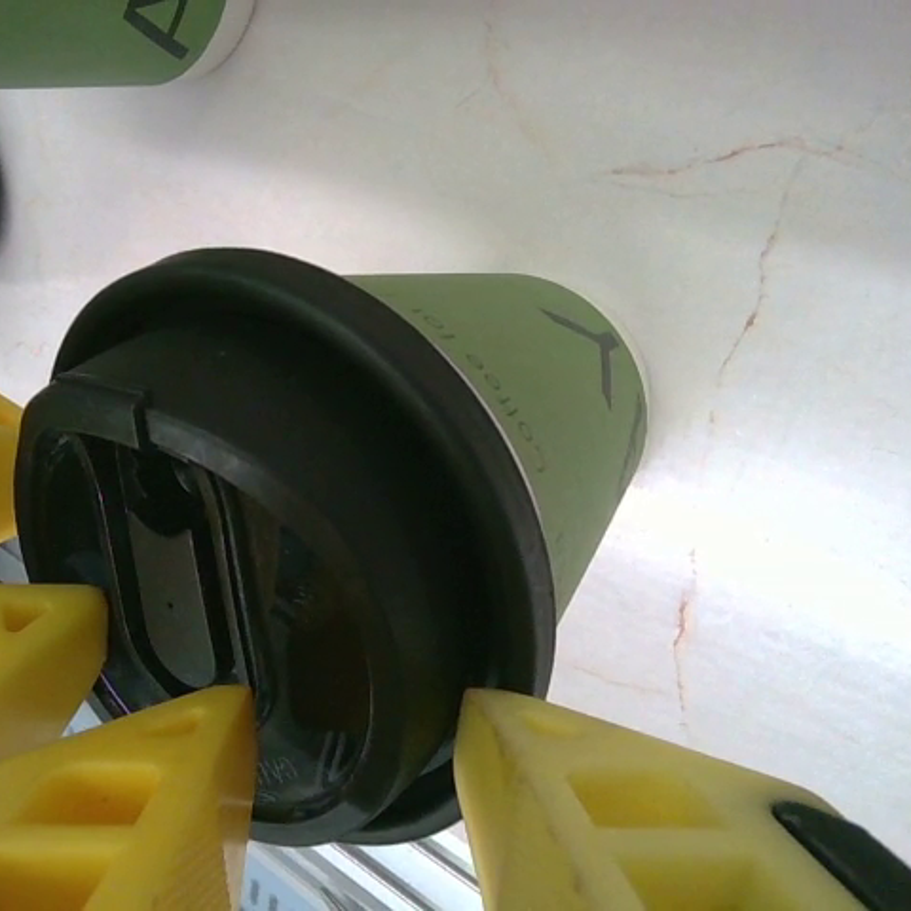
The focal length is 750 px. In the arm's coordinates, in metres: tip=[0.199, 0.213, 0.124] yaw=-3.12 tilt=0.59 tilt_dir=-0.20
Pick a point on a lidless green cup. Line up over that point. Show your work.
Lidless green cup: pixel (0, 38)
Where the gripper would land: (365, 722)
Gap right in the image ~ -0.114 m
Gap up in the image ~ 0.091 m
Image right, in the arm's axes = (cos(yaw), sin(yaw)) = (cos(-3.12), sin(-3.12)) = (-1.000, -0.022)
Image up, in the arm's axes = (-sin(yaw), cos(yaw)) = (0.022, -1.000)
Move = gap right * image right + gap up * image up = -0.114 * (-1.000, -0.022) + 0.091 * (0.022, -1.000) = (0.116, -0.088) m
Goal = tip + move = (0.199, 0.213) + (0.116, -0.088) = (0.315, 0.125) m
Distance to move = sqrt(0.116**2 + (-0.088)**2) = 0.146 m
Lined up already (within 0.02 m)? 0.146 >= 0.02, so no
